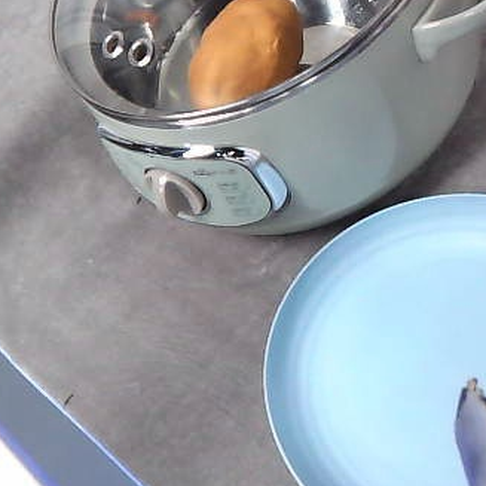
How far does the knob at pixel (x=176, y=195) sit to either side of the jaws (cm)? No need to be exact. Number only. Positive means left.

3

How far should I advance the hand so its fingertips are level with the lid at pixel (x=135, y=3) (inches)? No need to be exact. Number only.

15

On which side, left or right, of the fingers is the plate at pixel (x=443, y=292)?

right

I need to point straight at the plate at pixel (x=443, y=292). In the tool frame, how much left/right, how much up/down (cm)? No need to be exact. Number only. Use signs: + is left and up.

(-13, -8)

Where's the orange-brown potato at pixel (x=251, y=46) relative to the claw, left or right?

right

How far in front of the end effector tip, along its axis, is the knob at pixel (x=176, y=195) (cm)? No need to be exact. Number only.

26

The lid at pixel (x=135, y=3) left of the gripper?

yes

